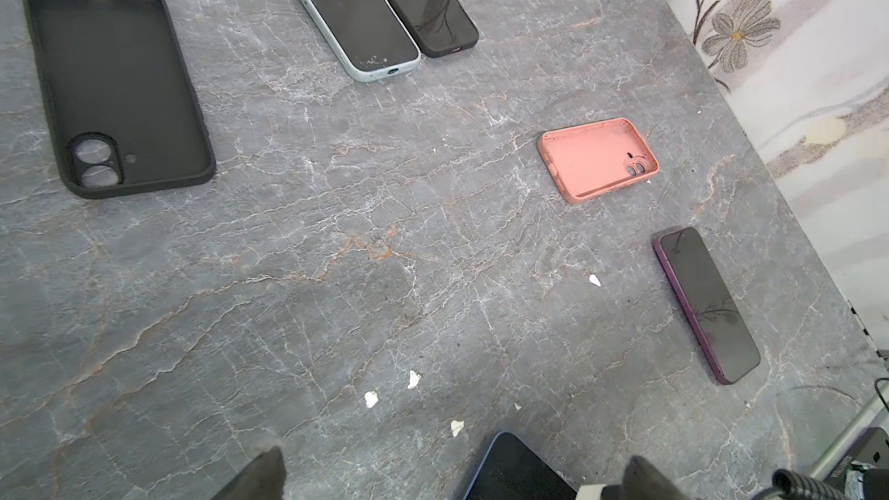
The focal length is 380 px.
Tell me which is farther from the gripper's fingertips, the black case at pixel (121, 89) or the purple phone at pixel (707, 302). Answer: the purple phone
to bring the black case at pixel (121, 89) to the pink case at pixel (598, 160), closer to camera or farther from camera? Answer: farther
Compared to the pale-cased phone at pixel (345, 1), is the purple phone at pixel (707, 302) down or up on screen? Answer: down
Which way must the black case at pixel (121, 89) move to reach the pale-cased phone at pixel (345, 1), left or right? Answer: right
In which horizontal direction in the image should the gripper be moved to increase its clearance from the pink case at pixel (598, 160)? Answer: left
